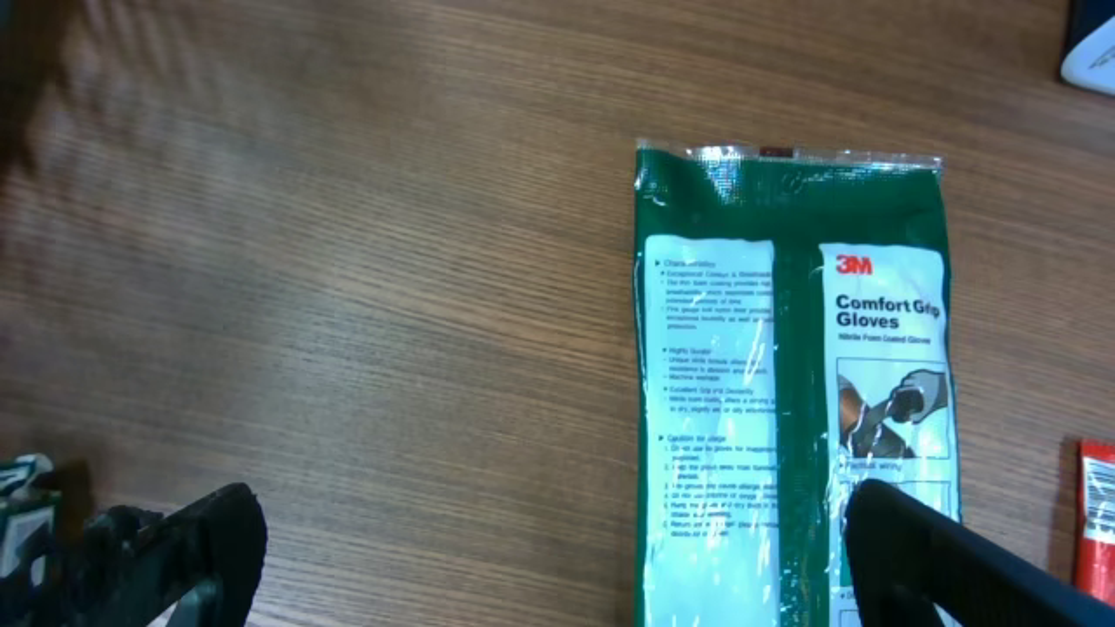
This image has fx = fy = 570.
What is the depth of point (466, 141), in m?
0.244
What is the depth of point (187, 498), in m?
0.220
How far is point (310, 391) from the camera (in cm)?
22.7
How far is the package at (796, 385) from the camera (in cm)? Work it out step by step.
Real size ≈ 12.8 cm
Edge pixels: (642, 386), (952, 384)
Size in pixels = sqrt((952 - 642)^2 + (386 - 384)^2) = 310 px
Distance = focal length * real size / size in pixels = 570 * 12.8 / 310 = 23.5 cm
